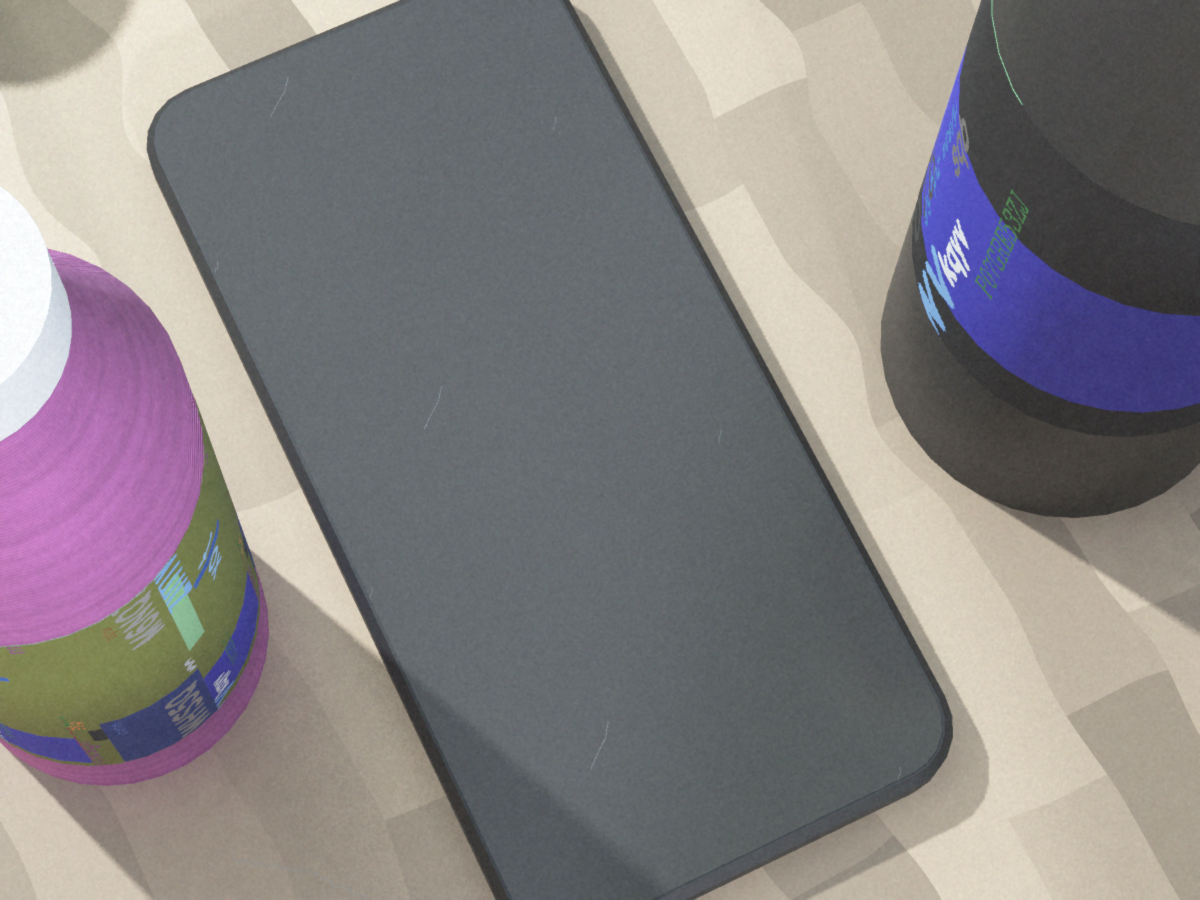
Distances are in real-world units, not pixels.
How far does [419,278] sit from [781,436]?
0.065 m

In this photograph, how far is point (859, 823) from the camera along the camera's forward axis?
0.411 m

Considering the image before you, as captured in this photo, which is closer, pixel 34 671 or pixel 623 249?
pixel 34 671

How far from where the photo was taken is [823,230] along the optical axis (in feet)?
1.455

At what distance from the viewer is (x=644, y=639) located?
411 mm

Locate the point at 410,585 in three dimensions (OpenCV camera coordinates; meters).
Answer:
(-0.030, 0.021, 0.413)

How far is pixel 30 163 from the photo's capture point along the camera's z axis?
0.445 m

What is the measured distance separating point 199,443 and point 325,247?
0.337ft

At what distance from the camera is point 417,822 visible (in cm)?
40.9

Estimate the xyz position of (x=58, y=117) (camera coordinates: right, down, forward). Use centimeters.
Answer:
(-9.2, -5.7, 44.8)

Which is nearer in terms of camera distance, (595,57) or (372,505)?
(372,505)

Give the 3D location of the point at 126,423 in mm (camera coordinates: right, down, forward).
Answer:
(-56, -3, 311)

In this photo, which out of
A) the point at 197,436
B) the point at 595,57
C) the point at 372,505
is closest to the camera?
the point at 197,436

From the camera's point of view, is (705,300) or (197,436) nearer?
(197,436)

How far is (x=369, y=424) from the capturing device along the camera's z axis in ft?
1.384

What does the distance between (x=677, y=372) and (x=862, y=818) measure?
0.077 meters

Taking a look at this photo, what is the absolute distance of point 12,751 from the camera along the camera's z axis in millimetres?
408

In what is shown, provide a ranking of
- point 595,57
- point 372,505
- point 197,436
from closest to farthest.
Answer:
1. point 197,436
2. point 372,505
3. point 595,57

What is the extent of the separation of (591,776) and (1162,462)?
101mm

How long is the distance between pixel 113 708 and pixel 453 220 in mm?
109

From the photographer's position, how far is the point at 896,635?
0.412 metres

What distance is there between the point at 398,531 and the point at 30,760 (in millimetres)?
67

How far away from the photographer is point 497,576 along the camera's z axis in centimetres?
41.4
